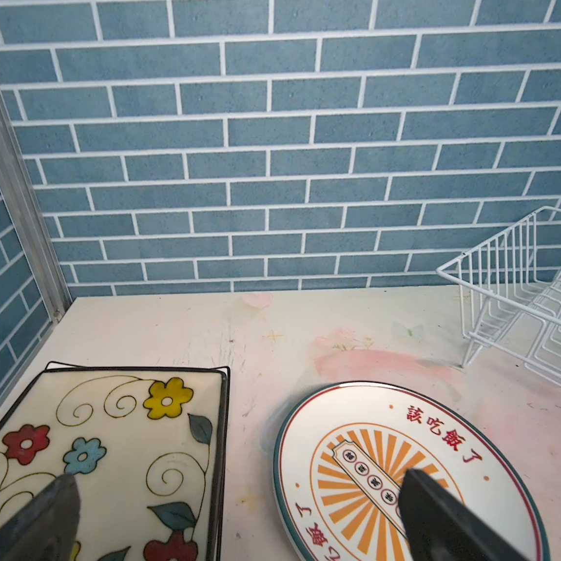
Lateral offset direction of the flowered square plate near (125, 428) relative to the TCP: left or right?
left

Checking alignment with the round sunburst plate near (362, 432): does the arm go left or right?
right

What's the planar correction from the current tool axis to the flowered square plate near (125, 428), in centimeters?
11 cm to the left / 16 cm down

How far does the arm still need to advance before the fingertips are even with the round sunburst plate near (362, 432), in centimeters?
18 cm

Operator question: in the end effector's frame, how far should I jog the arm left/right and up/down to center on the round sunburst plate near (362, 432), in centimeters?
13 cm to the right / 18 cm down

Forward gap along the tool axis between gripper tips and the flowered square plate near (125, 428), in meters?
0.17 m

